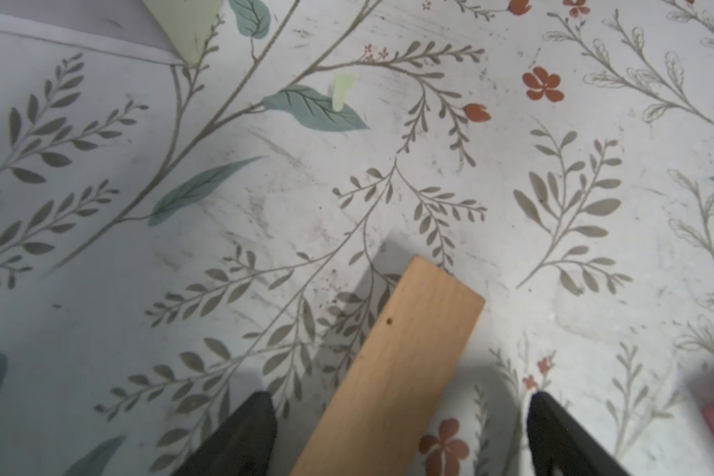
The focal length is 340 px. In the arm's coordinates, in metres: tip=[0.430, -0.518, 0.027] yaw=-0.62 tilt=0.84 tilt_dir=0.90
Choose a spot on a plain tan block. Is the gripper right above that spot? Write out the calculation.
Plain tan block: at (386, 376)
Where the gripper would land: (398, 407)
Error right in the picture: about -0.004 m
Error up in the picture: about 0.007 m
Picture right, in the arm's axes = (cos(yaw), sin(yaw)) = (cos(-0.62), sin(-0.62)) = (0.814, -0.581)
Picture up, in the arm's axes = (-sin(yaw), cos(yaw)) = (0.581, 0.814)
Move = error right * picture right + error up * picture up = -0.004 * (0.814, -0.581) + 0.007 * (0.581, 0.814) = (0.001, 0.008) m
Goal = tip + move = (0.430, -0.518) + (0.001, 0.008) = (0.431, -0.510) m
Distance to move = sqrt(0.001^2 + 0.008^2) = 0.008 m
Lined up (within 0.02 m)? 0.008 < 0.02, so yes
